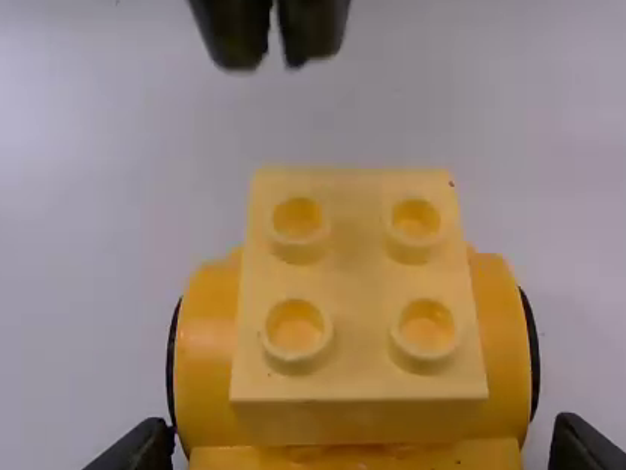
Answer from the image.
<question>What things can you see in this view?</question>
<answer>A pale yellow studded block, darker yellow plastic parts with black edges at the sides, a blurry dark object at the top, and dark tips at the bottom corners, all against a plain light surface.</answer>
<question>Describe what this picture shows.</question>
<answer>A close-up view of a pale yellow studded toy block on top of darker yellow plastic parts, with a pale grey surface behind and a blurry dark two-pronged shape at the top.</answer>
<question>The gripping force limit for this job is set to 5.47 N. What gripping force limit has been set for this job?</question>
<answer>The gripping force limit is 5.47 N.</answer>
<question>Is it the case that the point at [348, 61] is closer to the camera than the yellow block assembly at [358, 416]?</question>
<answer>nope</answer>
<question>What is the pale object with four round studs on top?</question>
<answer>A plastic toy building block.</answer>
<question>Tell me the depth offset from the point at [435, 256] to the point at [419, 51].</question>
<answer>10.8 cm</answer>
